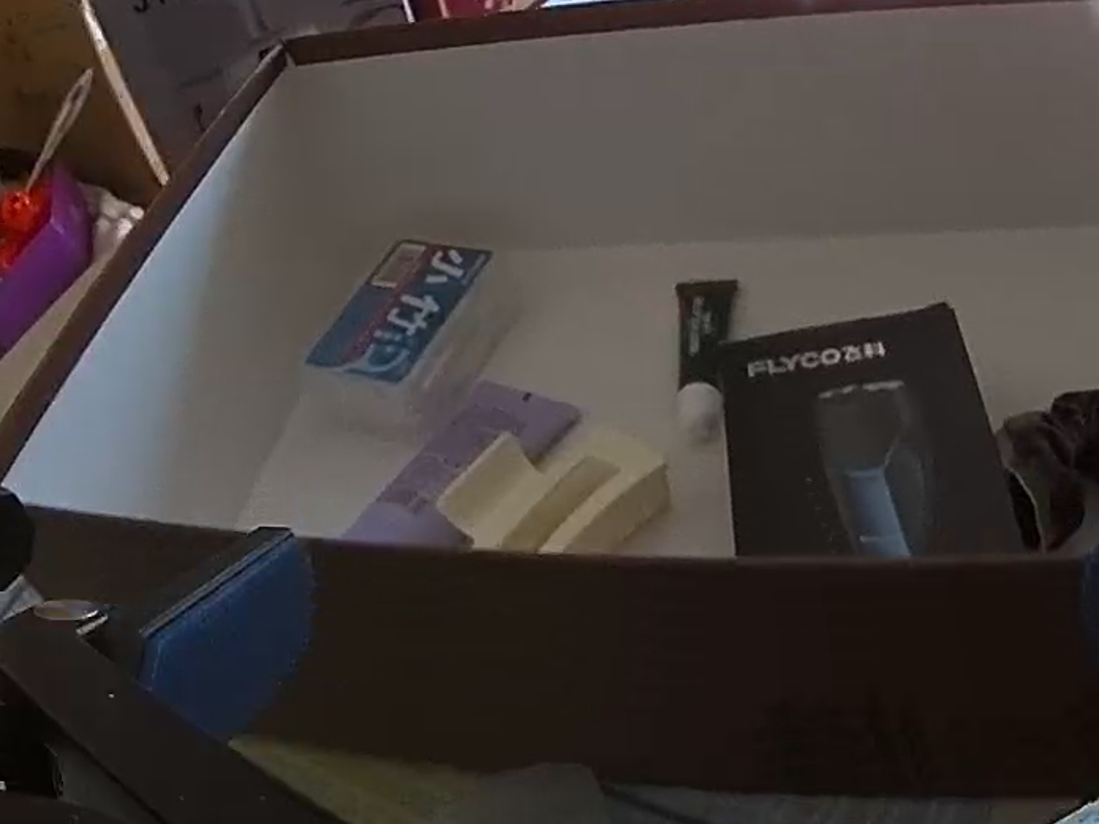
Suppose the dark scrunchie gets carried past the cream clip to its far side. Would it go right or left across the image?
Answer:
left
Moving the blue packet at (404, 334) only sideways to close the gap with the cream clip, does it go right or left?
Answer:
right
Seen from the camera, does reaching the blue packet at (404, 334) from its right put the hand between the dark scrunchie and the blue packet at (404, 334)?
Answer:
yes
